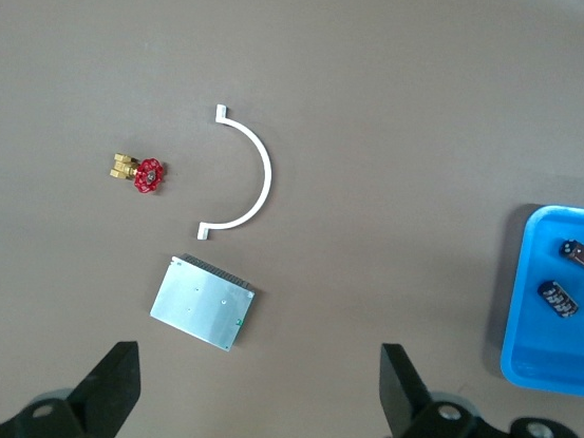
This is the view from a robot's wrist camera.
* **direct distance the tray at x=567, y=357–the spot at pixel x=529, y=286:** 122mm.
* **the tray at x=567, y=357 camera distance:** 609mm.
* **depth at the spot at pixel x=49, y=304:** 650mm.
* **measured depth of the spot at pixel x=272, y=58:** 589mm.
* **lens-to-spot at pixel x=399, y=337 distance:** 623mm.
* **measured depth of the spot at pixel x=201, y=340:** 642mm.
